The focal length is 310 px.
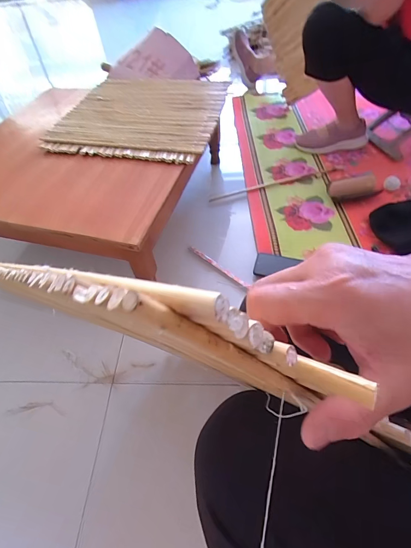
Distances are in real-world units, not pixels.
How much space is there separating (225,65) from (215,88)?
45.61 inches

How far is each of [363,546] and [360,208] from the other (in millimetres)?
928

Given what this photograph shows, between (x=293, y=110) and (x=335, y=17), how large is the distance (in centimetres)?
48.4

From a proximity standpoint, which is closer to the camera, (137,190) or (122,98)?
(137,190)

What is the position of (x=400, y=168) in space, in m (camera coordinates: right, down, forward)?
(0.674, -0.364, 1.081)

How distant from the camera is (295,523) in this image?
0.726 feet

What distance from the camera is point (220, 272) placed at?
870 millimetres

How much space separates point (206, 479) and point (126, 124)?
35.81 inches

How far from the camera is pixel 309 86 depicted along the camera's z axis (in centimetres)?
127.2

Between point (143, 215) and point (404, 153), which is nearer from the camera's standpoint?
point (143, 215)

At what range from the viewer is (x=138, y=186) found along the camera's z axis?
76.4 cm

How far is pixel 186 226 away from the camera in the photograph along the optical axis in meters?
1.179

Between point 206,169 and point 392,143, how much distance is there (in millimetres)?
693

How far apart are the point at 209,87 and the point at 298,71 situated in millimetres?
503

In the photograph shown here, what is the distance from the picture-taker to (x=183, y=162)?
0.799 metres

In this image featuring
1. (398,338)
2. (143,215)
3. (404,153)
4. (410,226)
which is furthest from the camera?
(404,153)

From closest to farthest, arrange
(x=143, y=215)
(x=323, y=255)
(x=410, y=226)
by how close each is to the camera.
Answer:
(x=323, y=255) < (x=143, y=215) < (x=410, y=226)

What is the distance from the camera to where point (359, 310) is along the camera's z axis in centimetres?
15.1

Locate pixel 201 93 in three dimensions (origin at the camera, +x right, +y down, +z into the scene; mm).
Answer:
(-11, -567, 981)

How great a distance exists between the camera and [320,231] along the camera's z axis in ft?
3.044

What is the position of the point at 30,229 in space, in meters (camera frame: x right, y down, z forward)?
(-0.395, -0.099, 0.705)

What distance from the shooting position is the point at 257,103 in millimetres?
1411

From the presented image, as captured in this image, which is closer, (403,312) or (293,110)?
(403,312)
